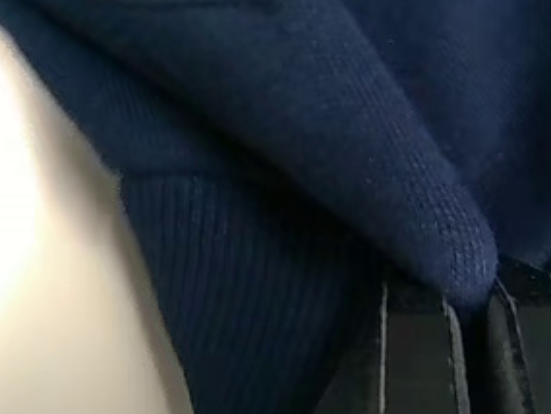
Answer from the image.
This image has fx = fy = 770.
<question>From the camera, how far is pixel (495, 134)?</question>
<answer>It's about 0.094 m away.</answer>
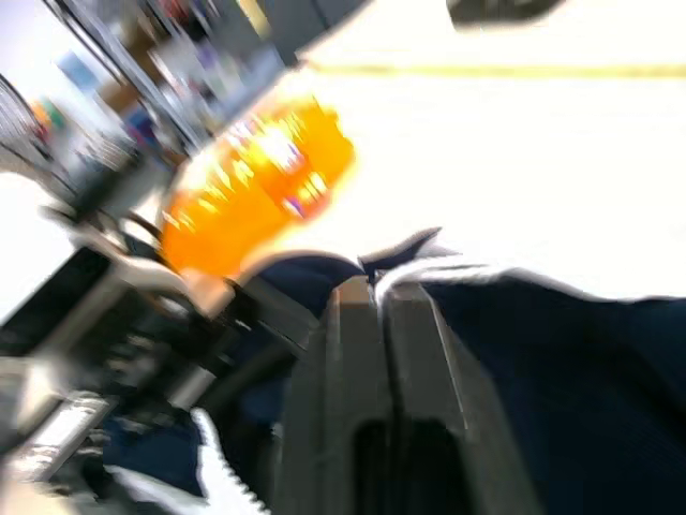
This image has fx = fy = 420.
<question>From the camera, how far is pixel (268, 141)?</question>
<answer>It's about 0.250 m away.</answer>
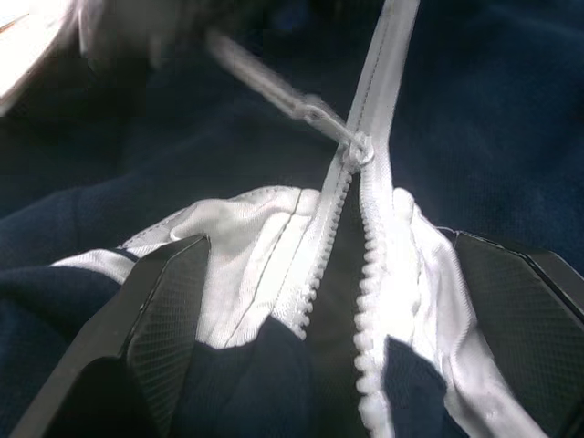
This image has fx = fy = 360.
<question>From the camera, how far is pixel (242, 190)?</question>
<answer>It's about 0.113 m away.</answer>
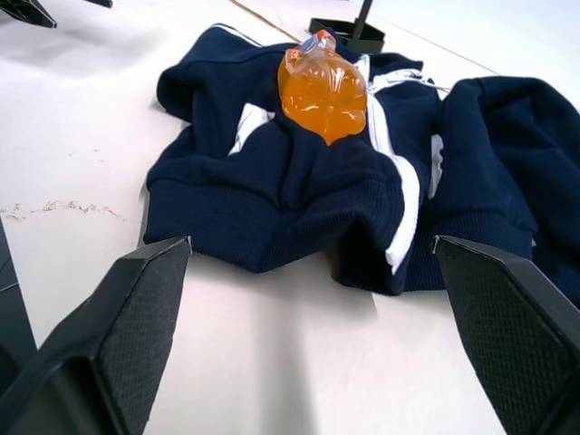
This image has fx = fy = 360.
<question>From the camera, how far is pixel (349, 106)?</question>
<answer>It's about 0.231 m away.</answer>
